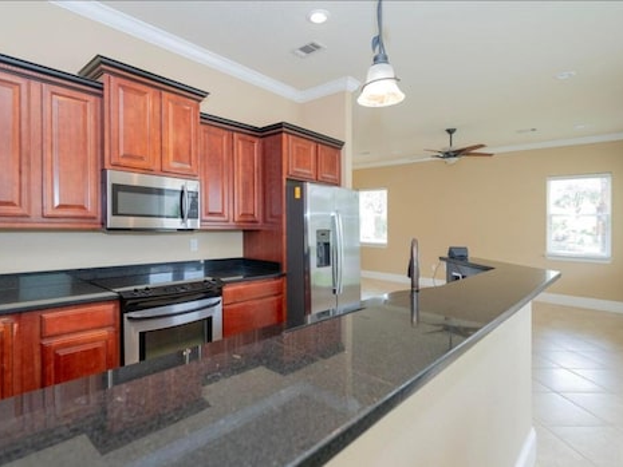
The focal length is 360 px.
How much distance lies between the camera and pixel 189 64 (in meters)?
3.20

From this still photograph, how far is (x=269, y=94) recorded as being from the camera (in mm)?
3963

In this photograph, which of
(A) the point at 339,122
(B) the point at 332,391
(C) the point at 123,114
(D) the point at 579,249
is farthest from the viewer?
(D) the point at 579,249

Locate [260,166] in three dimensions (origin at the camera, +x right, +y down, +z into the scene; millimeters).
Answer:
(-515, -655, 3440)

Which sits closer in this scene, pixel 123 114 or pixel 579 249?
pixel 123 114

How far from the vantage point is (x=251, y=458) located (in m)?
0.46

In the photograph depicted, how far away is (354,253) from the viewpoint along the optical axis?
370cm

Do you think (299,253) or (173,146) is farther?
(299,253)

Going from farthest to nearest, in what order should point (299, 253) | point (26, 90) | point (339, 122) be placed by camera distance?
point (339, 122) > point (299, 253) > point (26, 90)

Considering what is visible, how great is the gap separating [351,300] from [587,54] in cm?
311

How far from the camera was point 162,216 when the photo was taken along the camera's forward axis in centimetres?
258

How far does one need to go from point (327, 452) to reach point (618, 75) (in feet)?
16.5

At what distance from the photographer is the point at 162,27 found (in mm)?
2816

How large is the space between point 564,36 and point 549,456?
125 inches

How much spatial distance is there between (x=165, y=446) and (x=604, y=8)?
383cm

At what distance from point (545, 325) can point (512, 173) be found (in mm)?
2986

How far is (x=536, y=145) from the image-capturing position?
6.74 meters

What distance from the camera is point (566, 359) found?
397cm

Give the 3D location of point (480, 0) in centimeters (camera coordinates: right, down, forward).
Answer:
(117, -164, 265)

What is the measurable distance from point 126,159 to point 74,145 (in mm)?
323

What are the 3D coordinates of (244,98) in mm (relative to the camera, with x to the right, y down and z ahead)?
(-725, -1431, 3700)

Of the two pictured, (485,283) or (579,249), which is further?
(579,249)

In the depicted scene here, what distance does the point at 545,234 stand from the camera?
6.67 meters
